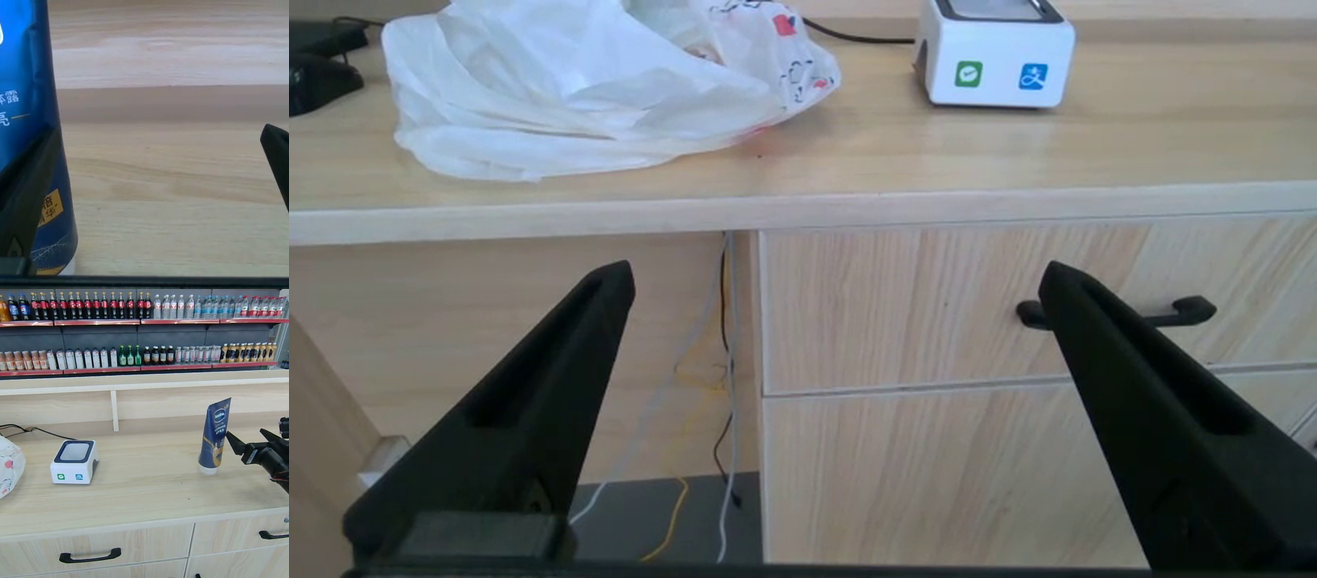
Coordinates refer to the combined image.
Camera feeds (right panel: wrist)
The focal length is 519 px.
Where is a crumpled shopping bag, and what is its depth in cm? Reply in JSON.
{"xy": [594, 89], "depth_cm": 23.8}
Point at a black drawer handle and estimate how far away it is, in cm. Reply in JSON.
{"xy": [1190, 305], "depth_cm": 34.9}
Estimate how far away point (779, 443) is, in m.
0.43
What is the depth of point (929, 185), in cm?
30.1
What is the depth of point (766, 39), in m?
0.36
